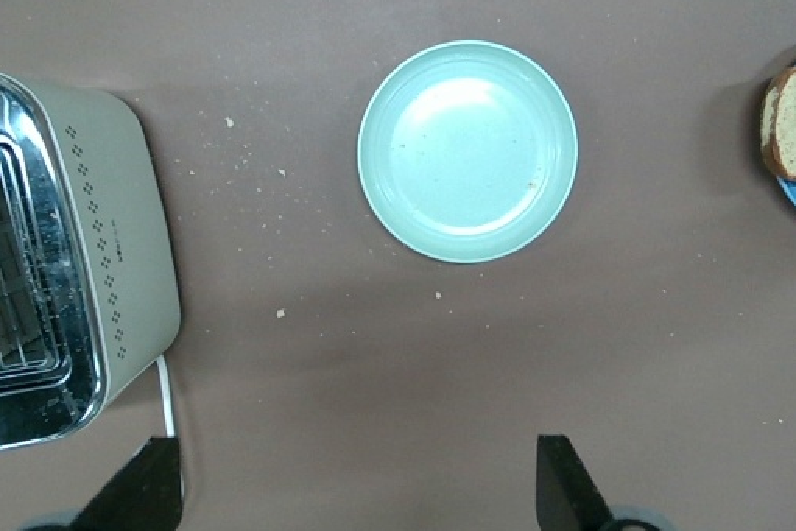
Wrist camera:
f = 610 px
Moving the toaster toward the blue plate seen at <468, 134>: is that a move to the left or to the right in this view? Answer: Right.
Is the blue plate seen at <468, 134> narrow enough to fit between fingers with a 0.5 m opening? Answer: Yes.
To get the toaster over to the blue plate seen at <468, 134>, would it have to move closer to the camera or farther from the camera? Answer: Farther.
